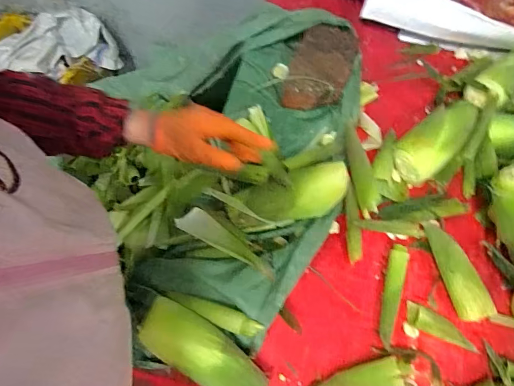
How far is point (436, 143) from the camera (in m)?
0.60
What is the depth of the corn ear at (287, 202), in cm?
58.3
